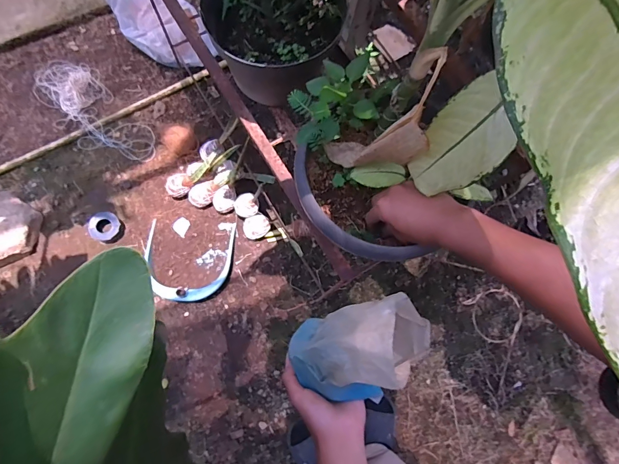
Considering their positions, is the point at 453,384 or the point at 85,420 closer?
the point at 85,420

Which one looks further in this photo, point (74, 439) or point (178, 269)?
point (178, 269)

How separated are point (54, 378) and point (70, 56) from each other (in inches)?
57.71

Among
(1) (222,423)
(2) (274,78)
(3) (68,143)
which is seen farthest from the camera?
(3) (68,143)

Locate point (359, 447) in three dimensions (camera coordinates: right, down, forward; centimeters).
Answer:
(5.4, 23.4, 38.2)

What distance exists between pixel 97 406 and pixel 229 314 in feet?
3.064

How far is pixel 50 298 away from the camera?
0.492 feet

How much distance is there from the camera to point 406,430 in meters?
1.034

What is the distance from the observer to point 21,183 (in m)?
1.101

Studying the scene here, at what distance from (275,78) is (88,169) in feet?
2.555

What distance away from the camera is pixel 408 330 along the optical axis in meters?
0.380

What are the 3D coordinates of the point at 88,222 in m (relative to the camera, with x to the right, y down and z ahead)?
(-0.657, -0.028, 1.046)

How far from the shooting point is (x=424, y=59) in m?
0.319

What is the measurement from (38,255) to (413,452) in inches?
49.07

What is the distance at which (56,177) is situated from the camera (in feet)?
3.655

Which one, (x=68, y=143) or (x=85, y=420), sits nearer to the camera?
(x=85, y=420)

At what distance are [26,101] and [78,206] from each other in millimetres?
422

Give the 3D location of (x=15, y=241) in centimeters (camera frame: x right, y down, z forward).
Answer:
(-82.3, 2.5, 98.4)

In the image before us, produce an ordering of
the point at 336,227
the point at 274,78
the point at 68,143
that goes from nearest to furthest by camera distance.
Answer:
the point at 336,227, the point at 274,78, the point at 68,143

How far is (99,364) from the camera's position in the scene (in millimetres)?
165

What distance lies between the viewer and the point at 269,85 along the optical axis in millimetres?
697

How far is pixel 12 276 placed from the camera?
41.83 inches

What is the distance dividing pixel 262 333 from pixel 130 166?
2.240ft
